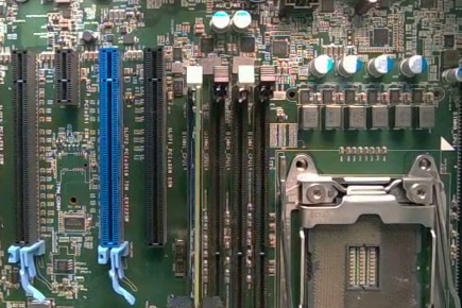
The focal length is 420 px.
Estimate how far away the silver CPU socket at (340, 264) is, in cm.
19.3
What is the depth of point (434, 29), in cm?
19.1
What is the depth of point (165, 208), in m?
0.194
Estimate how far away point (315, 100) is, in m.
0.193
